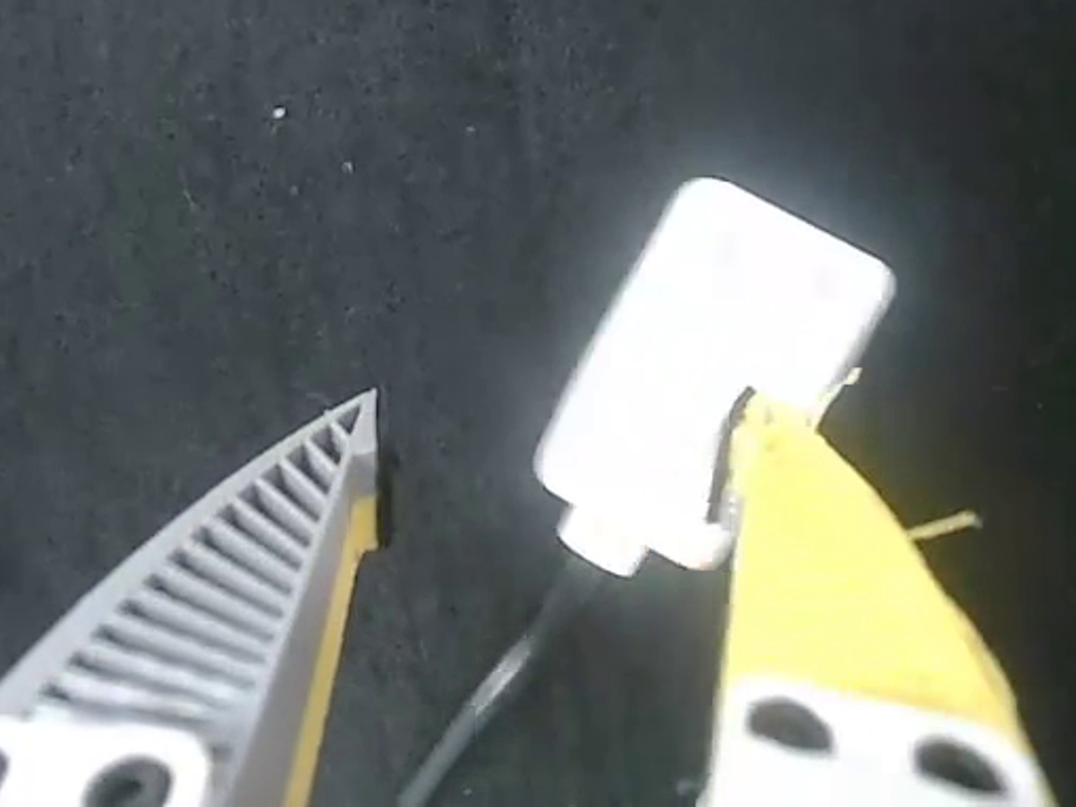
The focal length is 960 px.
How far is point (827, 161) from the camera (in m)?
0.131
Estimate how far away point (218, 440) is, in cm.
14.8
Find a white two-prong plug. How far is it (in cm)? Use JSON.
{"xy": [711, 351], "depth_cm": 11.5}
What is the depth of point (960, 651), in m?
0.083
